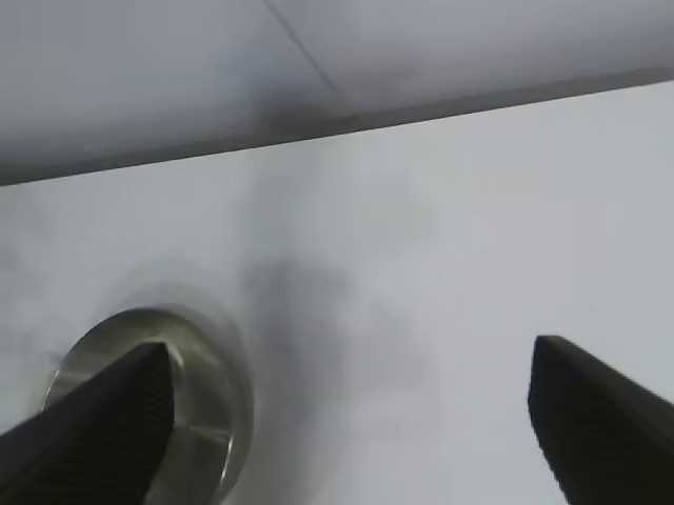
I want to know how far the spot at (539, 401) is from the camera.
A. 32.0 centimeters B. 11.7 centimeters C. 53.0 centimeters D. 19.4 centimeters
B
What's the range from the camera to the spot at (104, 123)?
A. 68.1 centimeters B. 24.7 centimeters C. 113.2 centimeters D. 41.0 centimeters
A
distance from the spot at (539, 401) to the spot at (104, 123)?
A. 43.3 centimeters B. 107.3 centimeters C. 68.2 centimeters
C
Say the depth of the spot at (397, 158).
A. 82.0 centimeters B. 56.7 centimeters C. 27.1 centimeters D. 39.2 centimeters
B
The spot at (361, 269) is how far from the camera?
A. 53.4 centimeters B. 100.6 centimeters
A
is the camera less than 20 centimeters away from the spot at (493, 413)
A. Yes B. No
B
